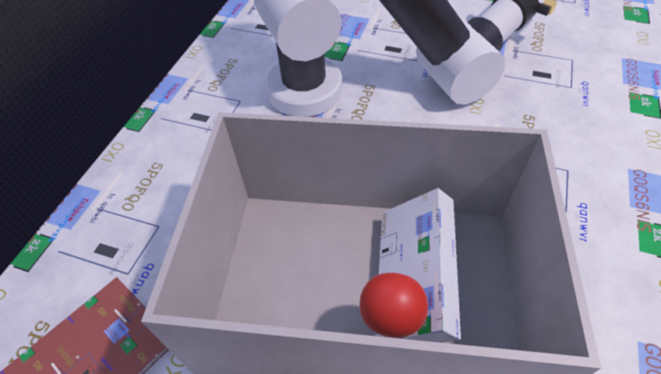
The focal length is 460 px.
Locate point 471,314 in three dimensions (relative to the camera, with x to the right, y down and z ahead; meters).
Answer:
(0.172, 0.156, 0.564)

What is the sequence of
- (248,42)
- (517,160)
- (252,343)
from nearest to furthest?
(252,343), (517,160), (248,42)

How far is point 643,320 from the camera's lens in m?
0.555

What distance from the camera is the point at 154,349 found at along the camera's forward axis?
0.545 m

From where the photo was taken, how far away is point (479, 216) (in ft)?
2.129

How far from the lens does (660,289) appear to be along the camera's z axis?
0.577 meters

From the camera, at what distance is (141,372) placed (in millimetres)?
536

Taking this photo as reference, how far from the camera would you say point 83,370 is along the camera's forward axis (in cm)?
53.4

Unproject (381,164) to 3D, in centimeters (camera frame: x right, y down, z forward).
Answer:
(6.5, -2.9, 58.6)

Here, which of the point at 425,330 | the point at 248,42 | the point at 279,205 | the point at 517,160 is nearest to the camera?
the point at 425,330

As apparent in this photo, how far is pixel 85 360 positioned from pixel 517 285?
520 mm

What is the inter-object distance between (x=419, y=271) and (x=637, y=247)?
317 millimetres

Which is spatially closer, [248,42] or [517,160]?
[517,160]

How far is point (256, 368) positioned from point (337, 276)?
0.166 m

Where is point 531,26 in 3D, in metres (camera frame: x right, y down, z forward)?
(0.398, -0.319, 0.915)

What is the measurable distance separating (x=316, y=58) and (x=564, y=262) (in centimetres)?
47.4

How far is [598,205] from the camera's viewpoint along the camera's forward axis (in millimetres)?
656

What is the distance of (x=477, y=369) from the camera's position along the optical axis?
1.315 feet

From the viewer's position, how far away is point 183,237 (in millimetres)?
460

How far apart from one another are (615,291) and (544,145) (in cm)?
22.7

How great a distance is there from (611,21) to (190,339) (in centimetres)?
96.3

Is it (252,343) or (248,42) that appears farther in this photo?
(248,42)
